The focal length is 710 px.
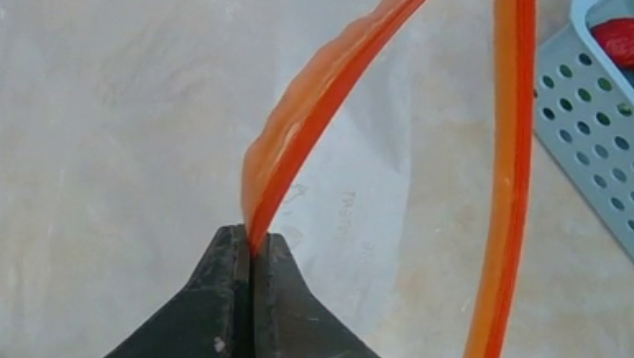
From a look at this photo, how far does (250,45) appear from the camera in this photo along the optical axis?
1.236ft

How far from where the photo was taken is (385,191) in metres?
0.38

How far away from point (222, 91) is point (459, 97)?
135 mm

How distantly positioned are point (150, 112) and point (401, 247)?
0.15 meters

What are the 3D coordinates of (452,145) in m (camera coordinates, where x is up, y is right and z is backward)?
(0.019, 0.073, -0.399)

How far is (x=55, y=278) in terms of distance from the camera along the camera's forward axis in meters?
0.32

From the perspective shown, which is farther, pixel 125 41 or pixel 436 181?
pixel 436 181

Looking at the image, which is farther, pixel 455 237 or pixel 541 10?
pixel 541 10

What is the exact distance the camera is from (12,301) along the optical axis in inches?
12.26

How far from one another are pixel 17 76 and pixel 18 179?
0.05 metres

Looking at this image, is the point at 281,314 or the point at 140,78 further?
the point at 140,78

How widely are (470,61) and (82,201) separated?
230 millimetres

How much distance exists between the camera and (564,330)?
0.39 m

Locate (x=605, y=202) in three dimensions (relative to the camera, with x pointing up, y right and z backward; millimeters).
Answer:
(-12, 154, -399)

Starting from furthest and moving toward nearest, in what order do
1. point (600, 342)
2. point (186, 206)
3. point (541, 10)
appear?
point (541, 10) → point (600, 342) → point (186, 206)

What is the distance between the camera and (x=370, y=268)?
0.37 m

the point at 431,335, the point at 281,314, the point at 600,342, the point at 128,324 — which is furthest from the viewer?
the point at 600,342

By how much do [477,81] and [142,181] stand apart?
19.9 centimetres

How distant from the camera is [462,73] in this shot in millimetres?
412

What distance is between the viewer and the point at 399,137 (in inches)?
15.36

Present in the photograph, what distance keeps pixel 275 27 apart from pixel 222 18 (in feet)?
0.10

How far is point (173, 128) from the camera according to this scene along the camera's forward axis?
353mm

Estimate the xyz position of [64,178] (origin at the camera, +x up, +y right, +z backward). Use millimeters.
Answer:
(0, -121, -331)
